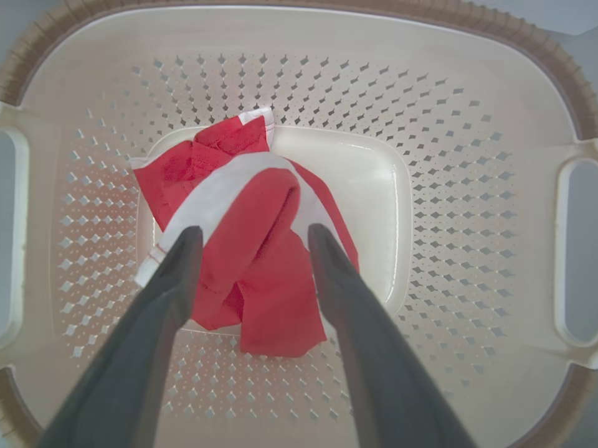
1. Of the spot at pixel 575,87 and the spot at pixel 483,139, which one is farther from the camera?
The spot at pixel 483,139 is further away.
2. Of the spot at pixel 310,156 and the spot at pixel 469,409, which one is farther from the camera?
The spot at pixel 310,156 is further away.
3. Of the spot at pixel 162,61 and the spot at pixel 362,168, which one is farther from the camera?
The spot at pixel 362,168 is further away.
4. How far is the spot at pixel 558,314 from where the picture was taken?
Roughly 19.0 centimetres from the viewpoint.
5. Please give distance of the spot at pixel 469,409 from the spot at pixel 162,61.
It's about 28.7 centimetres.
6. Checking: how far is the spot at pixel 575,87 from the spot at pixel 310,156?
About 19.1 centimetres apart.
